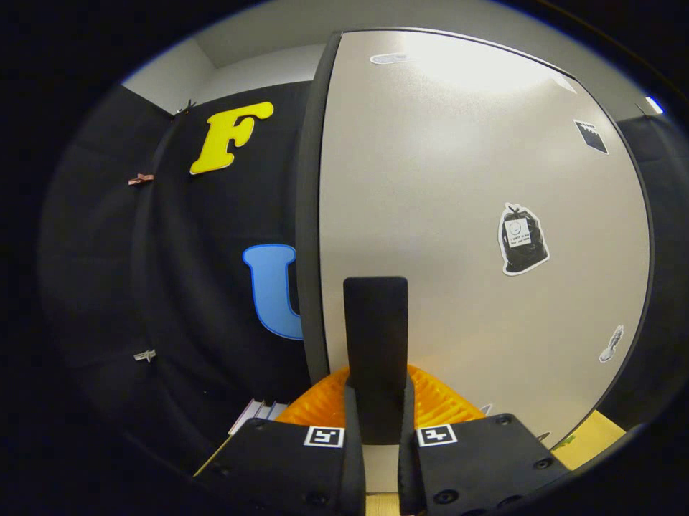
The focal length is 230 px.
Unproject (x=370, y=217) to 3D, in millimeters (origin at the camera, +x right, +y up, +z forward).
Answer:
(16, 29, 146)

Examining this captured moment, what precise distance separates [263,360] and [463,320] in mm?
623

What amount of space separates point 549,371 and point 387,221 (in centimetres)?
20.8

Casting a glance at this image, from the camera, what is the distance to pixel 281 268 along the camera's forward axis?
585 millimetres

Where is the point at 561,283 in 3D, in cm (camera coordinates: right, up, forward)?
(16.3, -2.1, 12.1)

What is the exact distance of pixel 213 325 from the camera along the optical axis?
60.4 cm

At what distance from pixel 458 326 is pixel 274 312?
527mm

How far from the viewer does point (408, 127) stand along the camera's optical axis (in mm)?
139

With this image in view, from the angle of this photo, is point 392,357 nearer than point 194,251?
Yes

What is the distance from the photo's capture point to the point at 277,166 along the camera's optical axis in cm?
61.2

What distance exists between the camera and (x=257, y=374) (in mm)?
590

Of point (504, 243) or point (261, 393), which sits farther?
point (261, 393)

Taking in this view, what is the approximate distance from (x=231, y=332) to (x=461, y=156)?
2.317 feet

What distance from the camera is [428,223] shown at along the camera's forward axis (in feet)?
0.458

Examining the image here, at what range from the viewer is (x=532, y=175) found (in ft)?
0.402

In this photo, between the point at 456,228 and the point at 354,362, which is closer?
the point at 354,362

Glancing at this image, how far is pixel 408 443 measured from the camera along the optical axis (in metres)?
0.056
